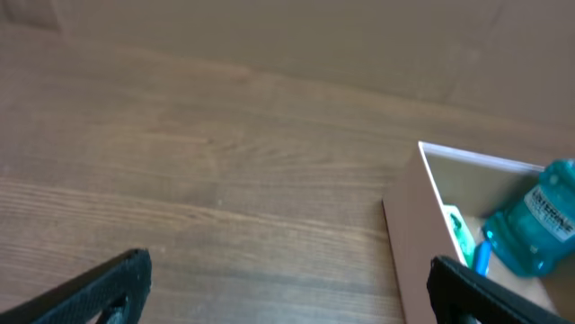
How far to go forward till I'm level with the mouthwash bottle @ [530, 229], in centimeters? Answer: approximately 19.3 centimeters
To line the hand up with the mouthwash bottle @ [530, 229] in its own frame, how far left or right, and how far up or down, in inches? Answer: 10.9 inches right, 5.6 inches down
